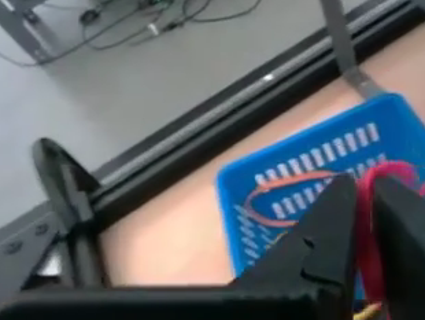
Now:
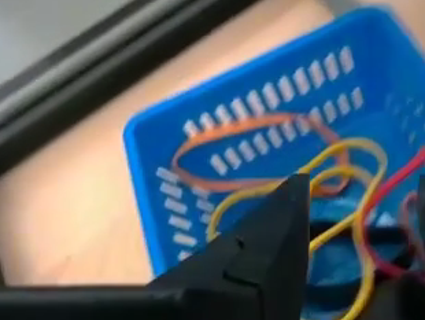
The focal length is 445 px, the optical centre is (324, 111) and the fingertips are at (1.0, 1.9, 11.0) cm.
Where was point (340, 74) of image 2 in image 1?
[369, 143]
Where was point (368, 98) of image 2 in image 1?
[390, 160]
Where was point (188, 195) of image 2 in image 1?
[256, 229]
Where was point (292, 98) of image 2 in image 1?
[334, 159]
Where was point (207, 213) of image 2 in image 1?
[269, 244]
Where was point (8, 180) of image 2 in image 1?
[121, 226]
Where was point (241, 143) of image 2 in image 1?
[296, 194]
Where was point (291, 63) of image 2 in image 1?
[332, 132]
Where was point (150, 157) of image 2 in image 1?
[231, 196]
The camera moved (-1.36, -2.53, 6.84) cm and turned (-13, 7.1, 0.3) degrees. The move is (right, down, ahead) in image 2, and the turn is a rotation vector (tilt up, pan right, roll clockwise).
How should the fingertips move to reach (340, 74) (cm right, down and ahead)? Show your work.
In image 1: (369, 143)
Lens distortion: small
Without the rotation = (369, 143) rotated by (13, -7.1, -0.3) degrees = (314, 41)
Parallax in y = 41 - 74 = -33 px
Pixels from centre = 41 - 111 = -70 px
Depth = (focal length * move down - pixels from centre * move ahead) / parallax = (445 * (-2.53) - (-70) * 6.84) / (-33) = (-1125.85 - (-478.8)) / (-33) = -647.05 / (-33) = 19.6 cm
Right of the camera = (x - centre x) * depth / focal length = (340 - 324) * 19.6 / 445 = 0.7 cm
Down from the camera = (y - centre y) * depth / focal length = (74 - 111) * 19.6 / 445 = -1.6 cm
Offset = (right, down, depth) - fingertips = (0.7, -1.6, 19.6) - (1.0, 1.9, 11.0) = (-0.3, -3.5, 8.6) cm
Would the fingertips close on that exact spot? no
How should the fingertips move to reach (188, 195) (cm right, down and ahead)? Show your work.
In image 1: (256, 229)
Lens distortion: small
Without the rotation = (256, 229) rotated by (13, -7.1, -0.3) degrees = (202, 127)
Parallax in y = 127 - 195 = -68 px
Pixels from centre = 127 - 111 = 16 px
Depth = (focal length * move down - pixels from centre * move ahead) / parallax = (445 * (-2.53) - 16 * 6.84) / (-68) = (-1125.85 - 109.44) / (-68) = -1235.29 / (-68) = 18.2 cm
Right of the camera = (x - centre x) * depth / focal length = (188 - 324) * 18.2 / 445 = -5.6 cm
Down from the camera = (y - centre y) * depth / focal length = (195 - 111) * 18.2 / 445 = 3.4 cm
Offset = (right, down, depth) - fingertips = (-5.6, 3.4, 18.2) - (1.0, 1.9, 11.0) = (-6.6, 1.5, 7.2) cm
Would the fingertips close on that exact spot? no
